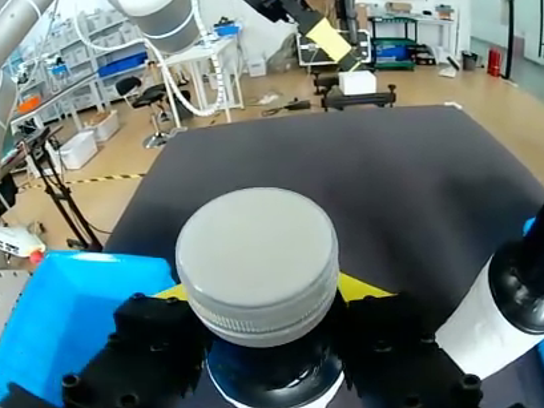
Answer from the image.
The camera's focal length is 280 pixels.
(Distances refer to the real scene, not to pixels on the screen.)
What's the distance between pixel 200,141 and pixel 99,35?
13.8 ft
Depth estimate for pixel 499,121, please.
6.1 ft
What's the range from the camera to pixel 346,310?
0.3 ft
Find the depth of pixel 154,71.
10.6 ft
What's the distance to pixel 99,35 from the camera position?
10.0 ft
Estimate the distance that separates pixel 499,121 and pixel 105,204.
10.8 ft
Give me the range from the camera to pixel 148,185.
1.5 ft
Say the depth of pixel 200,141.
1.8 ft
